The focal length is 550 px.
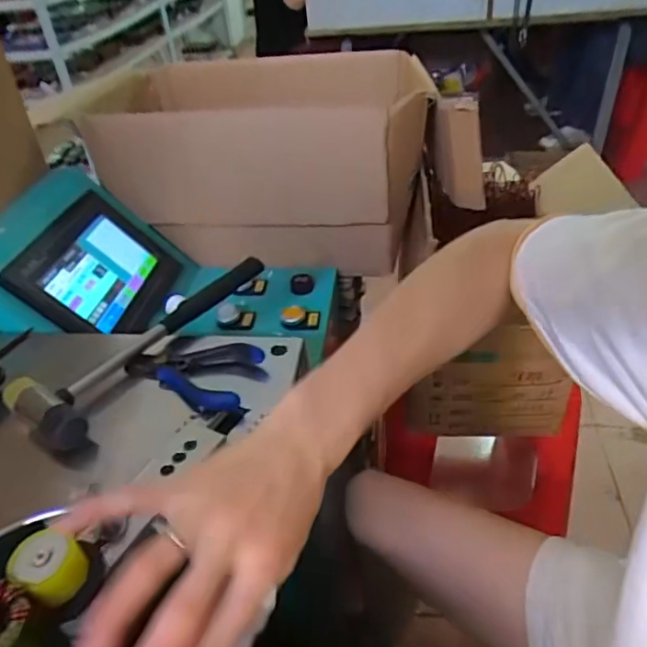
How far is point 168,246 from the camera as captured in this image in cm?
74.1

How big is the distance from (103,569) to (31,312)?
0.310 metres

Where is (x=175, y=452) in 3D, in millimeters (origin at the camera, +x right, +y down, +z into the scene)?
(-104, 91, 390)

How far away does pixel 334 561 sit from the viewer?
98.1 centimetres

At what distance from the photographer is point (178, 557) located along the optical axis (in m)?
0.270

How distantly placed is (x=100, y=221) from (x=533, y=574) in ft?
2.037

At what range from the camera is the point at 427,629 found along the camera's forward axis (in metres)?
0.929

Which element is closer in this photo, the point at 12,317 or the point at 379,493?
the point at 12,317

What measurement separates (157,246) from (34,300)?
19.1 cm

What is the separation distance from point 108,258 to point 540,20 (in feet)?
5.604

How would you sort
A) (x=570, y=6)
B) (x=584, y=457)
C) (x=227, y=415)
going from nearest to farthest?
(x=227, y=415) < (x=584, y=457) < (x=570, y=6)

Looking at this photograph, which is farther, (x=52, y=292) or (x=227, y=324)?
(x=227, y=324)

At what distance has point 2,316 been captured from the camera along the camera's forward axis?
53.8cm

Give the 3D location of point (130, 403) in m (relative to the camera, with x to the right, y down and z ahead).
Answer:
(-0.167, 0.069, 0.478)

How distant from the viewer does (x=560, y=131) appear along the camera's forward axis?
233.9 centimetres

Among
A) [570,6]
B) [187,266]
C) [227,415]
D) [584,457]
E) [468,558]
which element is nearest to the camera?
[227,415]

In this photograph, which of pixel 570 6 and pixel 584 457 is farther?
pixel 570 6

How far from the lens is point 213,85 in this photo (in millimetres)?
860

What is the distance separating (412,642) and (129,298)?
0.724 metres

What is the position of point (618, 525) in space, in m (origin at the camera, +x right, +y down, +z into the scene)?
(0.683, 0.466, 1.282)

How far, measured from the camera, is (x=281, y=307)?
0.678m

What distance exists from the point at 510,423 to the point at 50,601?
62.5 centimetres

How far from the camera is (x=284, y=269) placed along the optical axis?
29.08 inches
